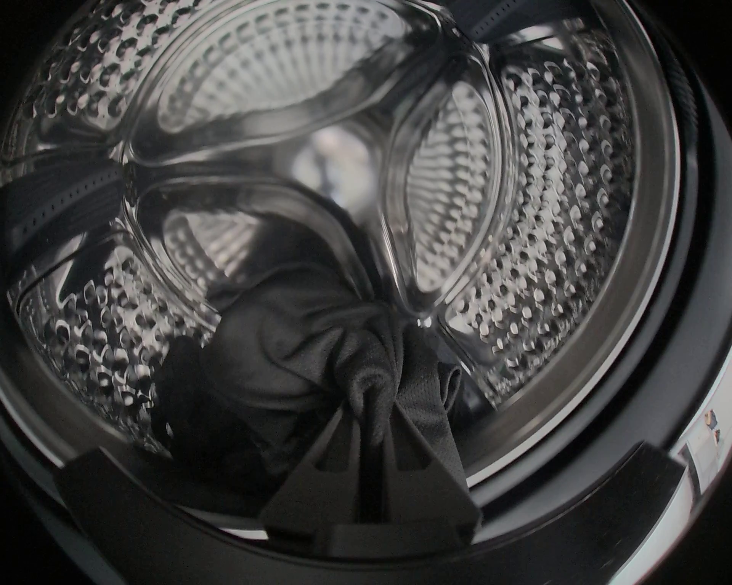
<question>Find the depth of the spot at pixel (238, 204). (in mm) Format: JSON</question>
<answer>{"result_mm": 176}</answer>
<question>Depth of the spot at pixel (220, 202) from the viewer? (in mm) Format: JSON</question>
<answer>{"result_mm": 172}</answer>
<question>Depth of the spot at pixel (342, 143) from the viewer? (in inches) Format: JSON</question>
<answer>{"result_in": 6.3}</answer>
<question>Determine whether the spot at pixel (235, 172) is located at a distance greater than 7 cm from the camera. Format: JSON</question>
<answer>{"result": true}</answer>
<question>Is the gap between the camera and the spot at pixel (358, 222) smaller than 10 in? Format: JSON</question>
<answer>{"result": true}</answer>
